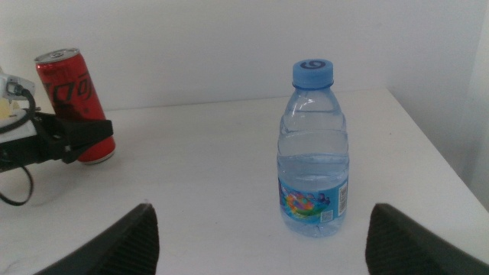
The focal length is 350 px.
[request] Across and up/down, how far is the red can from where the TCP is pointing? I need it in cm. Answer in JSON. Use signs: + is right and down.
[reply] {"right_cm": -22.5, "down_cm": -0.3}
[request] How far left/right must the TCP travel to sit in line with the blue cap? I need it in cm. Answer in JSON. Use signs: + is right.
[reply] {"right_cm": 4.1}
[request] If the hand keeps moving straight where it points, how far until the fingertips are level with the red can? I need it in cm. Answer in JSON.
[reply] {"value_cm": 31.6}
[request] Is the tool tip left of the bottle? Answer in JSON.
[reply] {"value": true}
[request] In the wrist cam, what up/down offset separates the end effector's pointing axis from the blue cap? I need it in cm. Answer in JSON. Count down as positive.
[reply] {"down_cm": -2.9}
